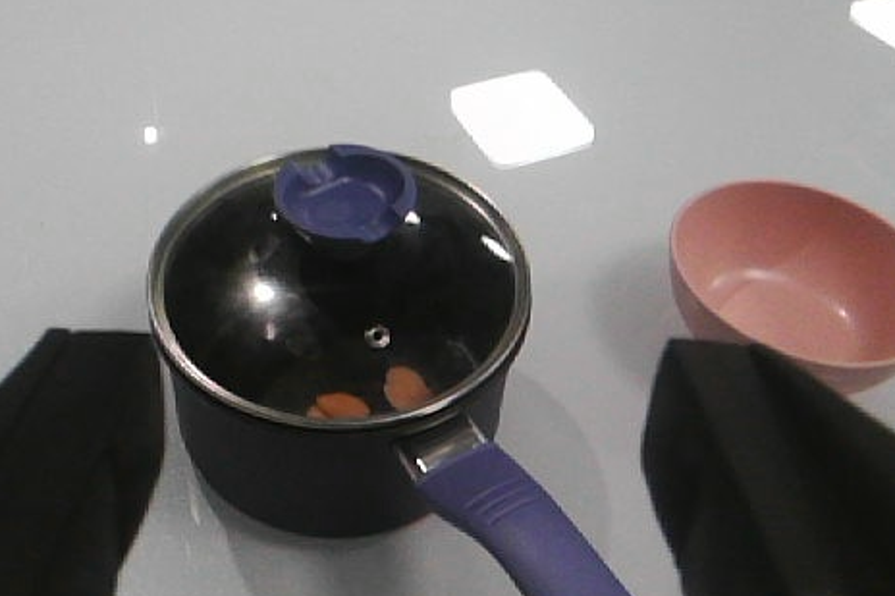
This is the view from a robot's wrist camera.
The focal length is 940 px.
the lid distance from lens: 0.402 metres
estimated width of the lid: 0.118 metres
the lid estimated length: 0.168 metres
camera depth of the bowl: 0.552 metres
